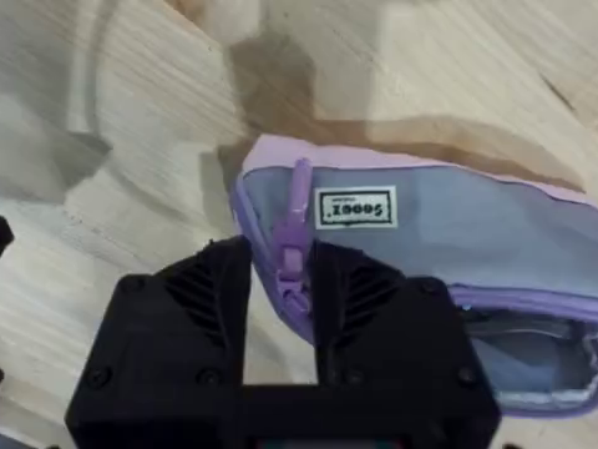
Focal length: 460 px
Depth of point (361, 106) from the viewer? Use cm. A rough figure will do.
roughly 25 cm

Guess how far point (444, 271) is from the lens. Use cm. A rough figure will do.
roughly 21 cm

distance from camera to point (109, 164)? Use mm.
roughly 259 mm

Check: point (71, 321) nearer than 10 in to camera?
no

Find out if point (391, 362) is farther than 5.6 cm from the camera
yes

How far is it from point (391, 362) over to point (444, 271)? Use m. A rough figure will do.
roughly 0.10 m

